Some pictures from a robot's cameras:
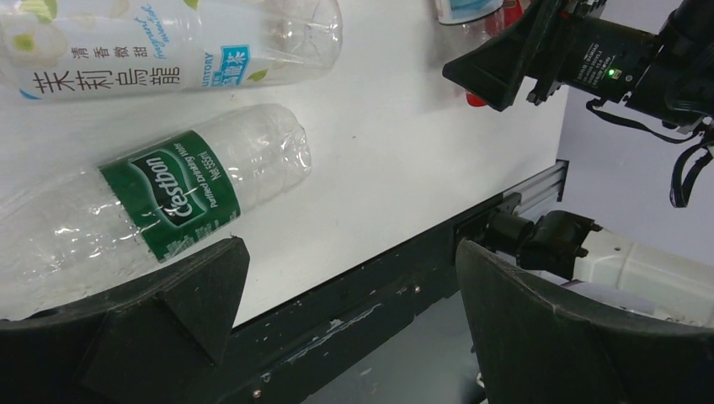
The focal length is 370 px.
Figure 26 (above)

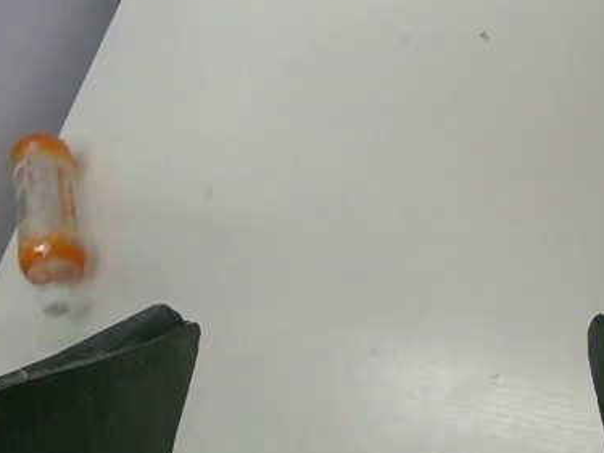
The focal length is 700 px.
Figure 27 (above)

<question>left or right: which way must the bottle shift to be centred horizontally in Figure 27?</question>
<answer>right</answer>
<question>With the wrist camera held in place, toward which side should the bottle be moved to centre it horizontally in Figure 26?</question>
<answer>right</answer>
